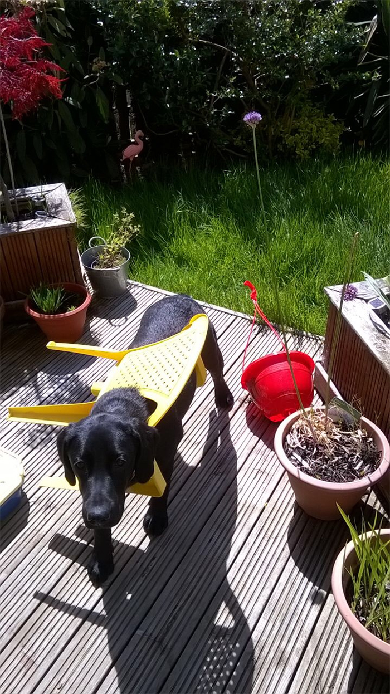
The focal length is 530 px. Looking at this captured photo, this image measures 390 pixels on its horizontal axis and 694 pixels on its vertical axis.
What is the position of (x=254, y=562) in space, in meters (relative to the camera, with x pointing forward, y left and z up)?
(1.98, -0.23, -0.81)

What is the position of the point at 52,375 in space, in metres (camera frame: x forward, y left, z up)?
(2.92, 0.79, -0.16)

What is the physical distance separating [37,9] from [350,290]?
283cm

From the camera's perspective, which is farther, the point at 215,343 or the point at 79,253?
the point at 79,253

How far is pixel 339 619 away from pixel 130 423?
38.7 inches

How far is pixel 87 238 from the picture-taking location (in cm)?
398

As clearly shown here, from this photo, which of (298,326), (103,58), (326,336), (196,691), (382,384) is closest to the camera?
(196,691)

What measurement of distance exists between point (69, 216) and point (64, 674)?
2366 mm

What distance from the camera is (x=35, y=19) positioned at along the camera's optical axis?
3963mm

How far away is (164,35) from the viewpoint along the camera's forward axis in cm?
452

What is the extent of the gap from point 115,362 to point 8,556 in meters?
1.23

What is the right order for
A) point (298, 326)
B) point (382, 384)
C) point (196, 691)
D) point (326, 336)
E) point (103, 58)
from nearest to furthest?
point (196, 691) → point (382, 384) → point (326, 336) → point (298, 326) → point (103, 58)

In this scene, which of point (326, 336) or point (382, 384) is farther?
point (326, 336)

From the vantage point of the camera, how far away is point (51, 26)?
167 inches

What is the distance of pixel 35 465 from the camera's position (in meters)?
2.40

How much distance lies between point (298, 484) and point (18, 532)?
3.72ft

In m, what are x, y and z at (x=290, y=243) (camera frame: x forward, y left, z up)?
(3.57, -0.65, 0.70)

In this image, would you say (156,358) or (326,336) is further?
(326,336)

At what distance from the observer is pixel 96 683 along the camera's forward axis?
5.47 feet

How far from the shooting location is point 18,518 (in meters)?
2.17

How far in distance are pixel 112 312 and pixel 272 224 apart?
4.41 ft

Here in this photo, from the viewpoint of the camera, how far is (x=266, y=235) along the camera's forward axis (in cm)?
163

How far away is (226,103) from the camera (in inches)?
196
